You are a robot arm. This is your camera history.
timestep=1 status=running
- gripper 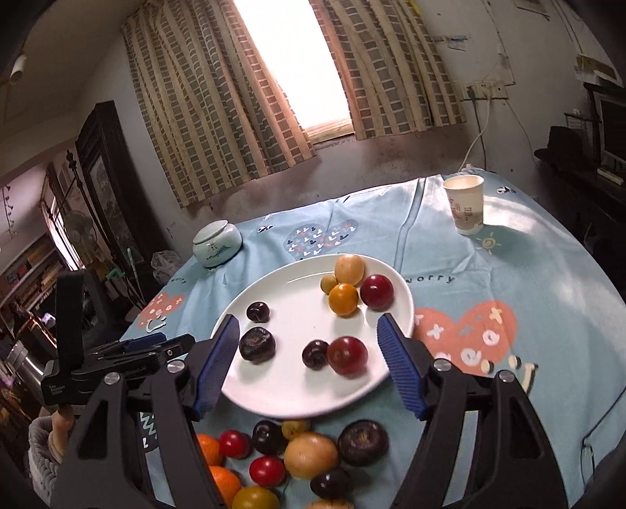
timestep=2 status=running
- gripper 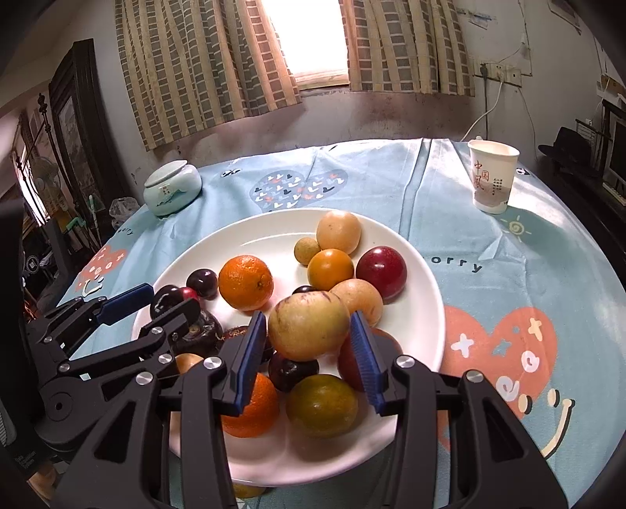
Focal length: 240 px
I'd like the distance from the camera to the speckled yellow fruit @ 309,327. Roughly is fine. about 11 centimetres
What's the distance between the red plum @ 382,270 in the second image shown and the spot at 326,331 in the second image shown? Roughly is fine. about 8 centimetres
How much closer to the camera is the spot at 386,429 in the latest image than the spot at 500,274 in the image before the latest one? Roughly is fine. 14 centimetres
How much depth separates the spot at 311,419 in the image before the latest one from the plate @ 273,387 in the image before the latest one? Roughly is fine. about 4 centimetres
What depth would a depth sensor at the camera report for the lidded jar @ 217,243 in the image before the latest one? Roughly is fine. about 56 centimetres
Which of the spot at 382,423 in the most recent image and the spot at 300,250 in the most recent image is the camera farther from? the spot at 300,250 in the most recent image
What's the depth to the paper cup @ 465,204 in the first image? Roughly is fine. about 30 centimetres
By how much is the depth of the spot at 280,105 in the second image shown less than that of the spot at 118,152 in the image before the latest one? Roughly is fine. 34 centimetres
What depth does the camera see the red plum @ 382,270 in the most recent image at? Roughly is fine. about 17 centimetres
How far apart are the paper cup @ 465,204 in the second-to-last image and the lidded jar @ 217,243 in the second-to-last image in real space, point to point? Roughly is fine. about 53 centimetres
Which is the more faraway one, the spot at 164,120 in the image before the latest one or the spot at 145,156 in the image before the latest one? the spot at 145,156 in the image before the latest one
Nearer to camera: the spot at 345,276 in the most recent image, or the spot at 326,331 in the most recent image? the spot at 326,331 in the most recent image
